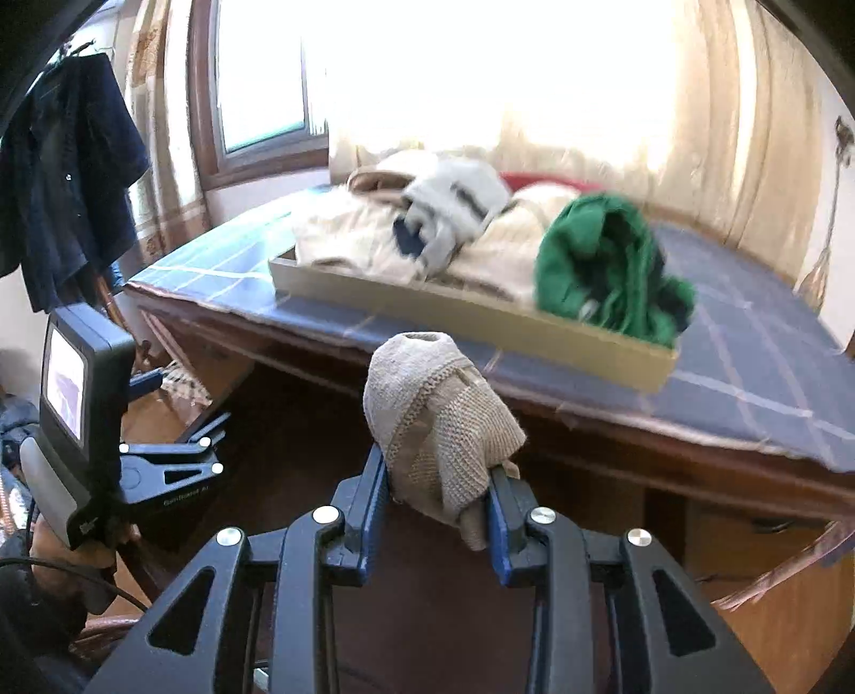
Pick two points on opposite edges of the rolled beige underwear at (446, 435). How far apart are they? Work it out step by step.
Actual size ~ 4.2 cm
Opposite edges: (390, 480), (498, 395)
Apparent size = sqrt((498 - 390)**2 + (480 - 395)**2) = 137 px
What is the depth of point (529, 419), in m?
0.189
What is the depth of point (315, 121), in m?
0.753
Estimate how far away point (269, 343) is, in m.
0.265
